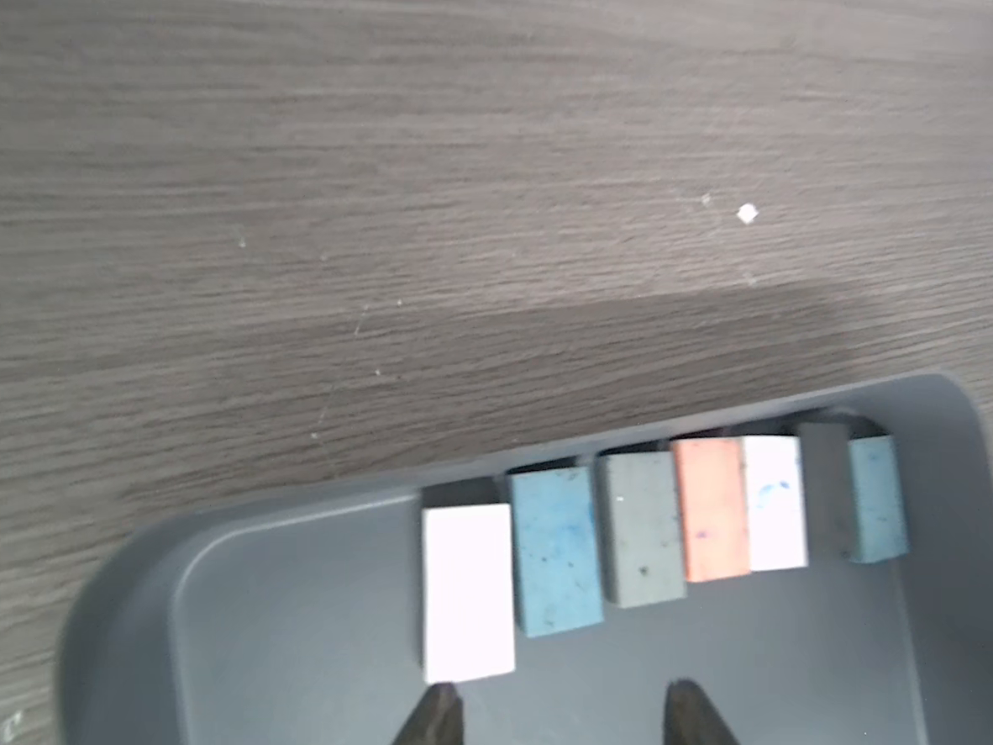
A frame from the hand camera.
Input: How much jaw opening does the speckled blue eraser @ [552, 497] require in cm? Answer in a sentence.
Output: The real width of the speckled blue eraser @ [552, 497] is roughly 2.5 cm.
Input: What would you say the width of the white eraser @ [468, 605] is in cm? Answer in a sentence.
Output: The span of the white eraser @ [468, 605] from edge to edge is 2.5 cm.
